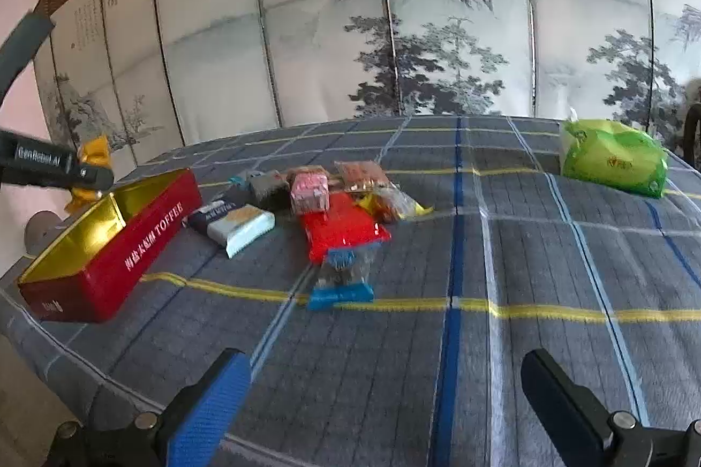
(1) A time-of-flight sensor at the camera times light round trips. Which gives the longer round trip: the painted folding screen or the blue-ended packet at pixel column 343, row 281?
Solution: the painted folding screen
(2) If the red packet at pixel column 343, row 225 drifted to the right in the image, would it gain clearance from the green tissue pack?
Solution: no
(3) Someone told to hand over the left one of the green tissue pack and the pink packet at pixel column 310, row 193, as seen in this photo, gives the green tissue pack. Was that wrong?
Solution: yes
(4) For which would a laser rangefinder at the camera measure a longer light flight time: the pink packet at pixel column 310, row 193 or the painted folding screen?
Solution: the painted folding screen
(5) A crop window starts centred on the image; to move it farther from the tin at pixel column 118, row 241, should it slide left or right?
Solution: right
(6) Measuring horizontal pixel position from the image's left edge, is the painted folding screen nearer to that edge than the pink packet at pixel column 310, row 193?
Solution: no
